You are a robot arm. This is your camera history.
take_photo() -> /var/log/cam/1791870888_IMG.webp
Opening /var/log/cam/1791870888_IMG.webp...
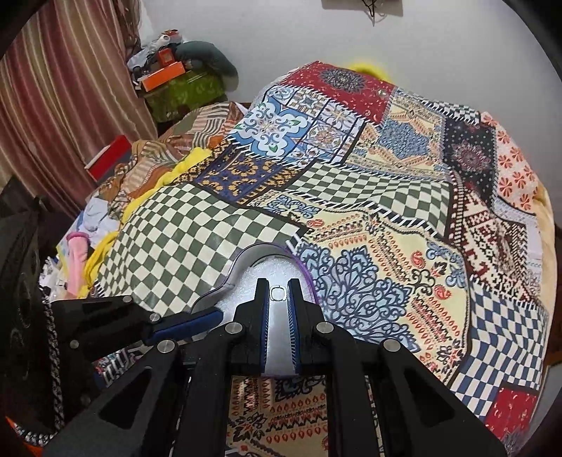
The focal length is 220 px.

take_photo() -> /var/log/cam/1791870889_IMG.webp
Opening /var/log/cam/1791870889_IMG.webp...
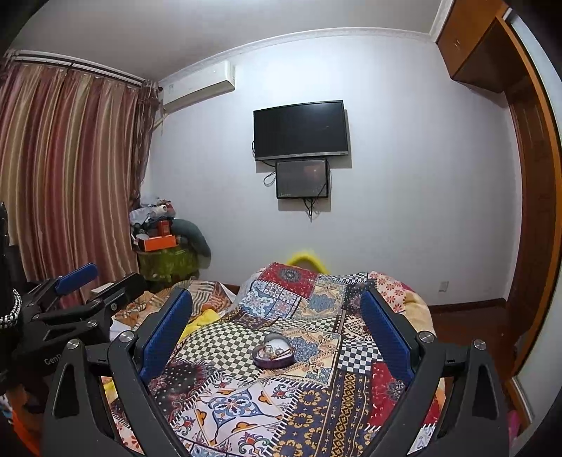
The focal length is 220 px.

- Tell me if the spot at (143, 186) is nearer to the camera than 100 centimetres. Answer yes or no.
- No.
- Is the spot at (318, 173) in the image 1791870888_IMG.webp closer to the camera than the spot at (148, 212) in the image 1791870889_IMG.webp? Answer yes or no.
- Yes.
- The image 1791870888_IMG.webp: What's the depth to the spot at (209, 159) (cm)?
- 31.3 centimetres.
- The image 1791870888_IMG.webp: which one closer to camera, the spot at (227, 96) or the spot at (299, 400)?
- The spot at (299, 400).
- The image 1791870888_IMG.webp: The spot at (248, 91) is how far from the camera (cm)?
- 134.9 centimetres.
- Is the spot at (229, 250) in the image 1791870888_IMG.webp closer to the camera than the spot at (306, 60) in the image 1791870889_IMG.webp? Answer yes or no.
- Yes.
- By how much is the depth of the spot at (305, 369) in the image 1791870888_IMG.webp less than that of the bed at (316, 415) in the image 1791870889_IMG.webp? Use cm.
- 19.7 centimetres.
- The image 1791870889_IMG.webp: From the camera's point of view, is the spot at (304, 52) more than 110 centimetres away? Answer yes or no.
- Yes.
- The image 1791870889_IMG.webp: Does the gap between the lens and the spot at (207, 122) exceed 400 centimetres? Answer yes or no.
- No.
